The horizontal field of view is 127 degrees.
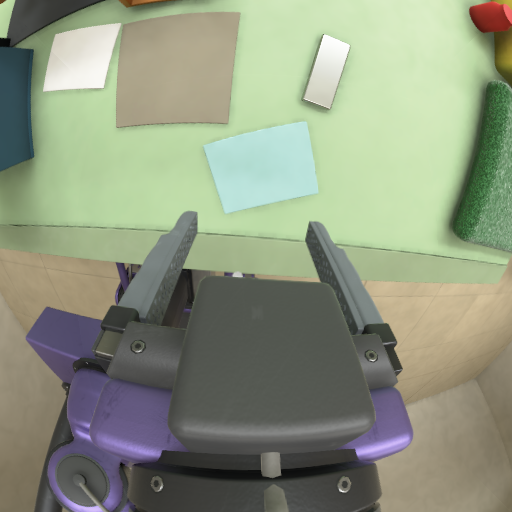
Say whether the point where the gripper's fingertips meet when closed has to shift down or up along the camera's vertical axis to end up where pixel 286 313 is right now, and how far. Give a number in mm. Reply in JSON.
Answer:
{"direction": "down", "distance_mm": 33}

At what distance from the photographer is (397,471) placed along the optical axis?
2138 mm

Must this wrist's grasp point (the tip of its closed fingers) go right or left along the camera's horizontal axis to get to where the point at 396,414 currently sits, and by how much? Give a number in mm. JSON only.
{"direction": "right", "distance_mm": 38}

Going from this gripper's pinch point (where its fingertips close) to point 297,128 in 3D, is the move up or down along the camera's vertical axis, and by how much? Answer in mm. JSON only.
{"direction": "up", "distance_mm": 119}

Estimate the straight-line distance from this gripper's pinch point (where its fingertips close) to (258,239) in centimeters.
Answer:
13.5

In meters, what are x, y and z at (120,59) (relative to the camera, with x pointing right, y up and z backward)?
(-0.157, 0.228, -0.166)

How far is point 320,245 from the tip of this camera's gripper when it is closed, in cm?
5.4

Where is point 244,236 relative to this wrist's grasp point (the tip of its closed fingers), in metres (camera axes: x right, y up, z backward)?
(-0.013, 0.004, -0.135)

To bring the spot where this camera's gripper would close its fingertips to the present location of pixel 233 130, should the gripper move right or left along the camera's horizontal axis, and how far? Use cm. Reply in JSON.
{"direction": "left", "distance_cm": 2.3}

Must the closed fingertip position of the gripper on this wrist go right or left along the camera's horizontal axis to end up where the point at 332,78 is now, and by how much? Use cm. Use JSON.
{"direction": "right", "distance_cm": 8.5}

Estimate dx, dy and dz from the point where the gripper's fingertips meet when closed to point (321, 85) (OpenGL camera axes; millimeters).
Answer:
(72, 161, -27)

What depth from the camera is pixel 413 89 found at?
189 millimetres

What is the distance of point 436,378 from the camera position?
2.692 metres

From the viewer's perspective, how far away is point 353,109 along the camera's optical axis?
213 mm

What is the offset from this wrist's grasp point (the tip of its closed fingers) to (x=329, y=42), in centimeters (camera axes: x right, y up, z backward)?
(8.1, 20.7, 0.3)

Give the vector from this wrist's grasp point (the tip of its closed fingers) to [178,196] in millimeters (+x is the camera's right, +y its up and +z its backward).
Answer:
(-95, 52, -105)

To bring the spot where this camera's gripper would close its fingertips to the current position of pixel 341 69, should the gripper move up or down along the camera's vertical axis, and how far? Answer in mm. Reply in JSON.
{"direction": "up", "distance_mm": 180}

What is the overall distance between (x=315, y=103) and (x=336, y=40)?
0.278 feet

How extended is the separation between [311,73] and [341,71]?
0.114 feet

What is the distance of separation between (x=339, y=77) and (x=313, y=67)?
3.1 cm
